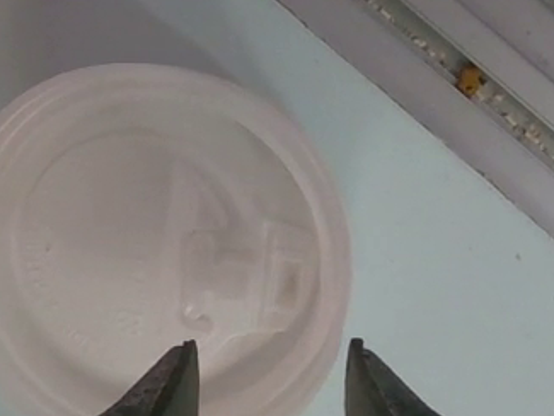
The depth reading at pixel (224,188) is 0.176 metres.
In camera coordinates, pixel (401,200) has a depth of 0.200 metres.
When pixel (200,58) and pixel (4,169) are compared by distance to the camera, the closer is pixel (4,169).
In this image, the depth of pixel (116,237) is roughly 0.177 metres.
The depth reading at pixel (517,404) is 0.200 metres.
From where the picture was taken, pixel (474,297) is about 0.200 metres away.
